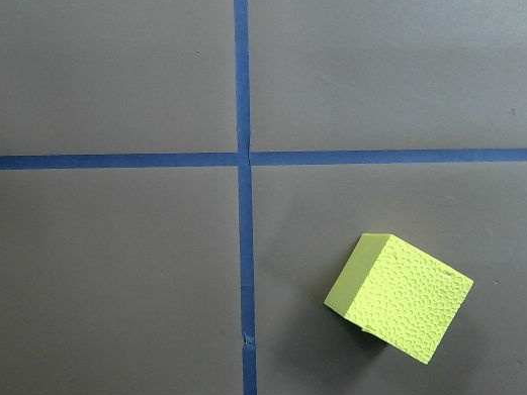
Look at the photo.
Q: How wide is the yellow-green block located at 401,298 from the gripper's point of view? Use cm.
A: 7.9 cm
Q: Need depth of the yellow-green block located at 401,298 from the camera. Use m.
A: 0.290 m
